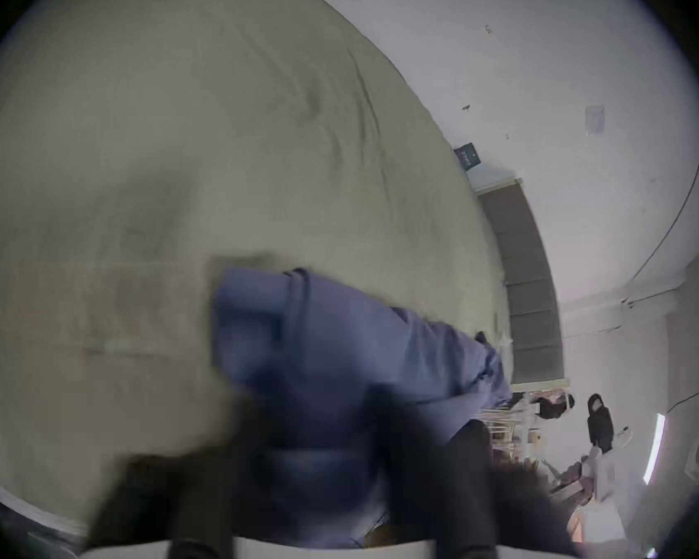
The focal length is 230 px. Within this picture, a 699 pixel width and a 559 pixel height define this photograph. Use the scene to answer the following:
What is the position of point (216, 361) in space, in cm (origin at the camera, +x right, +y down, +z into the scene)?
(-4.0, 2.5, 6.0)

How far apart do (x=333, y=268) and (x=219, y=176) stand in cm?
8.9

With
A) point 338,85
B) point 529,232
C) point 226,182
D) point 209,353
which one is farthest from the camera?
point 529,232

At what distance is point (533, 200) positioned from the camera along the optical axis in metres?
1.334

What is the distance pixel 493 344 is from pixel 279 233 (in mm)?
792

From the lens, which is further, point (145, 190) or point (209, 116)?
point (209, 116)

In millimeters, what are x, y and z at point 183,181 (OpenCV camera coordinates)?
(-77, -47, 86)

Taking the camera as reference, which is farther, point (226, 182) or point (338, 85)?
point (338, 85)

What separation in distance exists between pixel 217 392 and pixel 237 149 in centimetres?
12.4

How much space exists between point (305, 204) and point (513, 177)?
161.4cm

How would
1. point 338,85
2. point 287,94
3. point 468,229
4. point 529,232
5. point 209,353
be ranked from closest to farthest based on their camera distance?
point 209,353
point 287,94
point 338,85
point 468,229
point 529,232

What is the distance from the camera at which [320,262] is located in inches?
5.71

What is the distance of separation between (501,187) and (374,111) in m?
1.346

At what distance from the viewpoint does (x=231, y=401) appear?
0.198ft

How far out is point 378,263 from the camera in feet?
0.644

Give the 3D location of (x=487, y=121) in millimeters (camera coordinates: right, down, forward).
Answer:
(710, -811, 887)

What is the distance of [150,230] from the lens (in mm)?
73

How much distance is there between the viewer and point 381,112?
303 millimetres

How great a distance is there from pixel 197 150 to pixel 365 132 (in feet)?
0.655

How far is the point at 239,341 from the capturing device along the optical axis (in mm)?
65

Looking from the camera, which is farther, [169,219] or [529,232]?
[529,232]

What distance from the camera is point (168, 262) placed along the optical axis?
0.077 meters

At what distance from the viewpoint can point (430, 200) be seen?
362 millimetres
